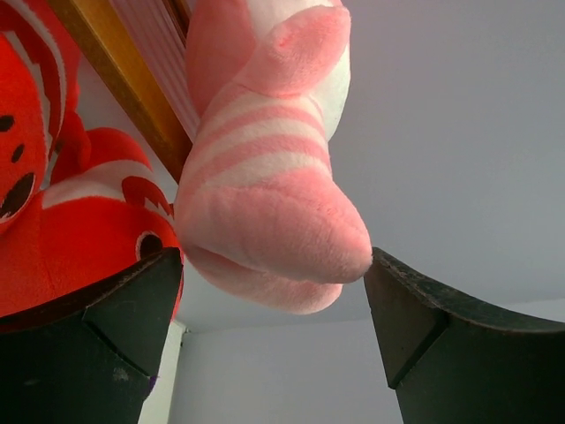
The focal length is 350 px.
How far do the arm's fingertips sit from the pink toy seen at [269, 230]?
Something like 4.1 cm.
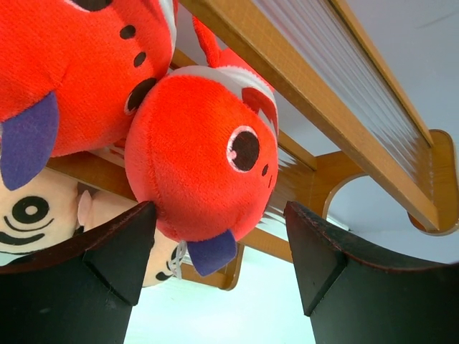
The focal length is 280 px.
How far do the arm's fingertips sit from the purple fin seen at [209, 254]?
Something like 3.0 cm.
